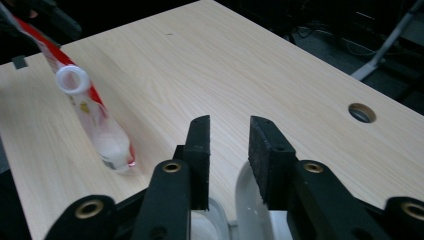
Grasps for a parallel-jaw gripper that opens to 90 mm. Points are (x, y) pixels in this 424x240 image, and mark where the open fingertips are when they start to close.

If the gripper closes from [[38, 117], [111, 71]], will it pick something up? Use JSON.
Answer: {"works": true}

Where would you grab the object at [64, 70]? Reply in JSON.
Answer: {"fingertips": [[33, 68], [105, 99]]}

